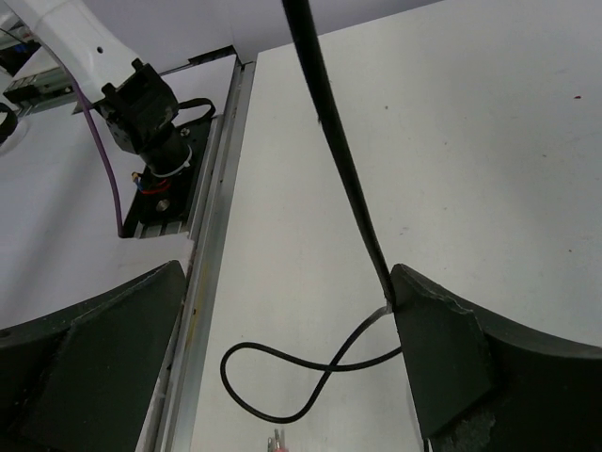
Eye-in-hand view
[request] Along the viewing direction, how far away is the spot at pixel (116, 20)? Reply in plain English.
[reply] Close to 26.6 inches.
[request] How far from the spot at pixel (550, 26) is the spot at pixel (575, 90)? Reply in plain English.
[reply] Best guess: 5.6 inches.
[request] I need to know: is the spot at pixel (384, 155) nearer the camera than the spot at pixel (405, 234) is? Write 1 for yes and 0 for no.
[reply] 0
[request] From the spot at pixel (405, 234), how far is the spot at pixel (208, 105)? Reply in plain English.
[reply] Estimated: 16.1 inches.
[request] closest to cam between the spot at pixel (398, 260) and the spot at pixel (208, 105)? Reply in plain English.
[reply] That's the spot at pixel (398, 260).
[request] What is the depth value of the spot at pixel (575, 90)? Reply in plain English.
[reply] About 16.2 inches.
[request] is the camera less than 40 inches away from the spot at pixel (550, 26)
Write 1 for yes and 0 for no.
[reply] 1
